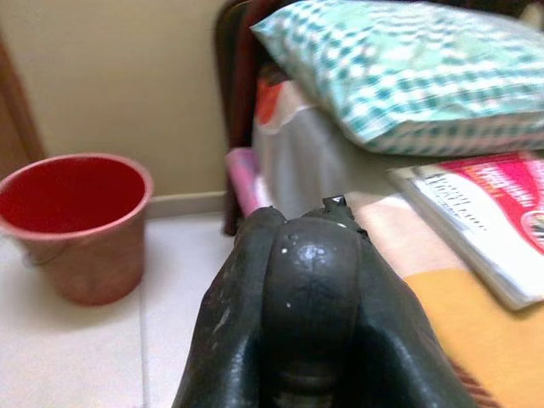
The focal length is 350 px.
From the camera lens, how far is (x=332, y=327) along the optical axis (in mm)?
57

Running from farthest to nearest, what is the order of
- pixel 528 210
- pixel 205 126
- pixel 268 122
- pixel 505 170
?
pixel 205 126 > pixel 268 122 > pixel 505 170 > pixel 528 210

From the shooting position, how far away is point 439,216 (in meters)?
0.386

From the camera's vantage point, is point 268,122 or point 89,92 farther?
point 89,92

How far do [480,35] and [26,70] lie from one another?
878 millimetres

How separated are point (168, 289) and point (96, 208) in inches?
11.18

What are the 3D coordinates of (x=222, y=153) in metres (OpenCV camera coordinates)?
(-0.143, -0.134, 0.989)

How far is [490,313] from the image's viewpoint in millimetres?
320

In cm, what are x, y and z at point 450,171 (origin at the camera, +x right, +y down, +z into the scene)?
(23.6, -3.9, 45.8)

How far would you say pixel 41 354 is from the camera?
0.759 meters

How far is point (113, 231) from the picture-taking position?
0.724 m

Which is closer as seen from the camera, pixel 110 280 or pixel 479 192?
pixel 479 192

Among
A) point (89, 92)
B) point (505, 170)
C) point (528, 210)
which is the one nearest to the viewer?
point (528, 210)

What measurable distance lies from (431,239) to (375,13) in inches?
14.83

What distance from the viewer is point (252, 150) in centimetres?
81.9

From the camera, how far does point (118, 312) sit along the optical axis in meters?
0.848

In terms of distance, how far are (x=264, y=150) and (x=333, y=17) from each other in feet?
0.884

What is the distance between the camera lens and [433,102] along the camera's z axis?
414mm

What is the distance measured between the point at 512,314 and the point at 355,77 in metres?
0.307

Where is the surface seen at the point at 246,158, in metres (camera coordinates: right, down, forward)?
(-0.061, -0.098, 0.810)

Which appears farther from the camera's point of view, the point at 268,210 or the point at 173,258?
the point at 173,258

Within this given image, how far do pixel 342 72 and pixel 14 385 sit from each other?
2.834 ft

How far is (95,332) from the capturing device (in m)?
0.807
